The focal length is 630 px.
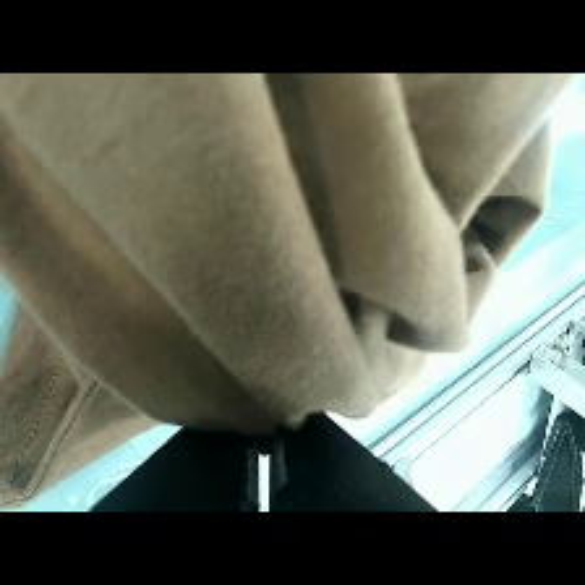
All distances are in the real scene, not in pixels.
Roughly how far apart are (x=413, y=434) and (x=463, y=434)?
6.8 cm

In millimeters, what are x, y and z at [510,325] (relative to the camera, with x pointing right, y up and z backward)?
(153, -15, -403)

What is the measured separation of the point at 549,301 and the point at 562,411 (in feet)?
0.444

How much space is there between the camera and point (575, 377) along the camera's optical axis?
0.420m

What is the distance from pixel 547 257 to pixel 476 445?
0.137 m

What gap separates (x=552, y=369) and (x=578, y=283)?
75 mm

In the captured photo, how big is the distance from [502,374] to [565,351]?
0.234 ft

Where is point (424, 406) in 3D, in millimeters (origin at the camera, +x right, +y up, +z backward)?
(88, -60, -362)

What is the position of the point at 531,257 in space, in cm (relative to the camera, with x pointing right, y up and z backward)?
(16.2, 2.8, -39.1)

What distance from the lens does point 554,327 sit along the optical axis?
43.9cm

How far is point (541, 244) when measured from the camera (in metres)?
0.395

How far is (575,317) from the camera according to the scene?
45.8 cm

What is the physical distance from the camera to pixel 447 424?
1.280ft

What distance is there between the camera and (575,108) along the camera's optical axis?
358mm

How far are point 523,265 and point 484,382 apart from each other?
79mm

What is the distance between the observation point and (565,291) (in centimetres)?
44.6

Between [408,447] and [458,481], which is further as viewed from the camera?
[458,481]

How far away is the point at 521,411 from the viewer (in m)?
0.472

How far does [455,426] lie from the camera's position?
402mm
